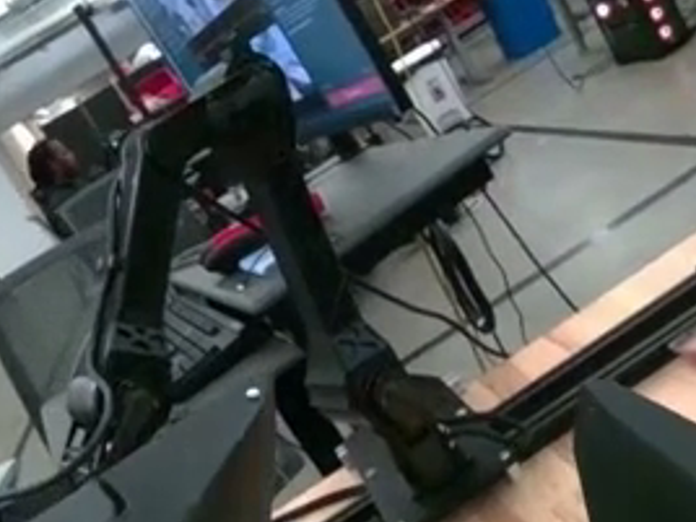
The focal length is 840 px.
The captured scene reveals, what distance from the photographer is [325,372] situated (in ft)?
2.313

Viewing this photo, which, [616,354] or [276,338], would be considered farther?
[276,338]

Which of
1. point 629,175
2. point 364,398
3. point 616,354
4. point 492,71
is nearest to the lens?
point 364,398

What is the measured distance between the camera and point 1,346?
1890 mm

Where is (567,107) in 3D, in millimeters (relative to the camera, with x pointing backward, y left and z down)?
(-5004, -1299, -906)

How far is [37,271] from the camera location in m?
1.964

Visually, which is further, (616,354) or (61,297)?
(61,297)

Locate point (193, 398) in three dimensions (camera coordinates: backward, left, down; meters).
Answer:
(-1.141, 0.208, 0.186)

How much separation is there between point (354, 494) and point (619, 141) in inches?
141.55

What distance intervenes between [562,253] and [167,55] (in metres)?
2.182

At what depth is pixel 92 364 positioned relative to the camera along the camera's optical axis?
1.910 ft

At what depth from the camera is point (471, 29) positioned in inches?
232.88

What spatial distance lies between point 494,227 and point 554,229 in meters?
0.419

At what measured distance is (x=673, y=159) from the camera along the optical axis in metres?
3.544

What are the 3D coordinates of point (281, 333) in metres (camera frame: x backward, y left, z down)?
(-1.180, 0.092, 0.101)

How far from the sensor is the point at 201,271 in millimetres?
1445

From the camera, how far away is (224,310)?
4.253 feet

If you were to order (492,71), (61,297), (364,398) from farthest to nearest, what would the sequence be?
1. (492,71)
2. (61,297)
3. (364,398)

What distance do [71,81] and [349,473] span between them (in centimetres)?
433.8

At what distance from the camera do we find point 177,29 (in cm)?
140.3

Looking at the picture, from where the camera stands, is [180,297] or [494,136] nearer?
[494,136]

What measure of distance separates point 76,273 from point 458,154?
3.584 ft

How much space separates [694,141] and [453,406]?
10.564ft
